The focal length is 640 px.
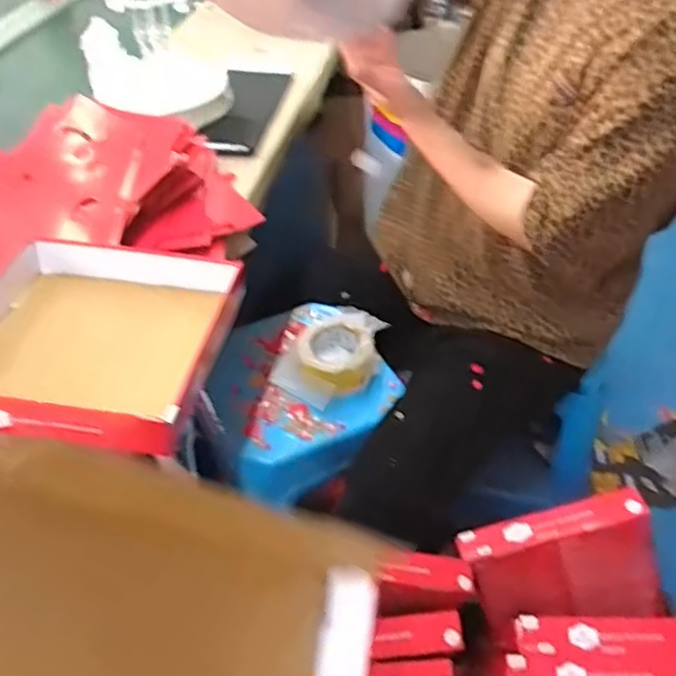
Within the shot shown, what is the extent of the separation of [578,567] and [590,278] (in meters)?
0.377

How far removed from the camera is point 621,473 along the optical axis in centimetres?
152.9

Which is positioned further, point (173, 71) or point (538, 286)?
point (173, 71)

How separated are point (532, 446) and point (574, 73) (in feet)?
3.012

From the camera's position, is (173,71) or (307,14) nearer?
(307,14)

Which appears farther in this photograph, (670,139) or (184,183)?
(184,183)

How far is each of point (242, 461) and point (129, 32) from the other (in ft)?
2.304

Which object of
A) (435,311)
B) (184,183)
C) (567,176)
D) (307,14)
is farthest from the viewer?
(435,311)

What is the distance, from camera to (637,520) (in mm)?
783

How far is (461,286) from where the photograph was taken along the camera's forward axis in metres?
1.020

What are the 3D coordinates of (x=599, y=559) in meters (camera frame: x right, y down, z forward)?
(0.332, 0.282, 0.807)

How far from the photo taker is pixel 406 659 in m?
0.743

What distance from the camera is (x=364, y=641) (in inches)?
14.81

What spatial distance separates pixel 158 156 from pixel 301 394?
0.401 meters

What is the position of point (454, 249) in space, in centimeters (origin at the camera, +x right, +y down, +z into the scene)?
(19.1, -14.4, 106.3)

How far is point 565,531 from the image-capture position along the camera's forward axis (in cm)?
80.3

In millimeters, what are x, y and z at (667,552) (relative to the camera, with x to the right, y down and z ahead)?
(756, 492, 1459)

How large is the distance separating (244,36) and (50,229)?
0.495 metres

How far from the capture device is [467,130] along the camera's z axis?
968mm

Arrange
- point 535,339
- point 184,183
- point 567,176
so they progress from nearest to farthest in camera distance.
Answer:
point 567,176 → point 184,183 → point 535,339

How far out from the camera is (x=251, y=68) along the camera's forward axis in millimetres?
1199

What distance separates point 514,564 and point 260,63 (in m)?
0.954

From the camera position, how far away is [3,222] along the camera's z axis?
873mm
